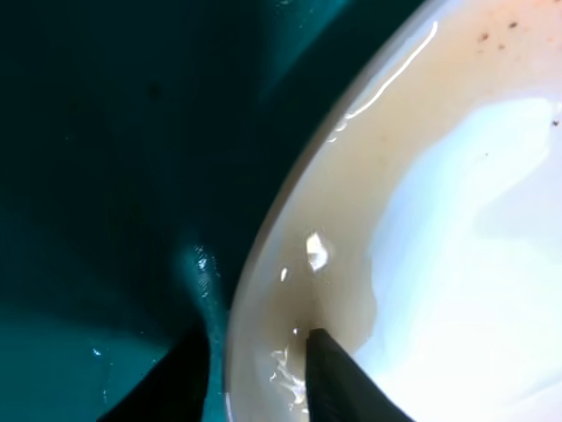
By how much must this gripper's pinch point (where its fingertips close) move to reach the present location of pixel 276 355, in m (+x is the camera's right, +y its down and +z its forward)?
(0.006, 0.003, 0.001)

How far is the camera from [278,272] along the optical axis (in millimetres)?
86

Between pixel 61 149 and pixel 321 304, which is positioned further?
pixel 321 304

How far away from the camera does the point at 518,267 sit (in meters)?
0.104

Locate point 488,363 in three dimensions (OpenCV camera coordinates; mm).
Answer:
(64, 47, 121)

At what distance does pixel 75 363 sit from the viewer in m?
0.090

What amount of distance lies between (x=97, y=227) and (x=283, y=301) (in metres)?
0.044

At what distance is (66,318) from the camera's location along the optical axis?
3.29 inches

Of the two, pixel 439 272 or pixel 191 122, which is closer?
pixel 191 122

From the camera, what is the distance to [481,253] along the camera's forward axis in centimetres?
9.8

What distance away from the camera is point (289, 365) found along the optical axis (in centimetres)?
9.9

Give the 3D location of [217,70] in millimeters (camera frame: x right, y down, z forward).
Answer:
(-11, -25, 67)

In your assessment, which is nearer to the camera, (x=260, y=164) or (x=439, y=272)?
(x=260, y=164)

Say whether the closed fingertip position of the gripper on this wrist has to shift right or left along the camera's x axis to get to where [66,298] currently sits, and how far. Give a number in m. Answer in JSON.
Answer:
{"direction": "left", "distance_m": 0.041}

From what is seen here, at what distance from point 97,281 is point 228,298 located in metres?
0.030

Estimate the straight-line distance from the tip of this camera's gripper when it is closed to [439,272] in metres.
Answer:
0.050

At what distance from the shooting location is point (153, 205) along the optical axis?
0.076 meters

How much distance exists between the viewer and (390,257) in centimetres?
9.1

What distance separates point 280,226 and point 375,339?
4.5 cm

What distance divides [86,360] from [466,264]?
9.8 cm

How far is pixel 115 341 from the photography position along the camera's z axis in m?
0.090

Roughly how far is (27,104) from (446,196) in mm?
86

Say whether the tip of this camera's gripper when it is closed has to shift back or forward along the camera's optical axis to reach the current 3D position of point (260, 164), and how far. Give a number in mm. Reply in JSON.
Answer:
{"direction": "back", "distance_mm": 19}

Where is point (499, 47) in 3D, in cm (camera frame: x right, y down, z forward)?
(4.0, -3.0, 7.3)
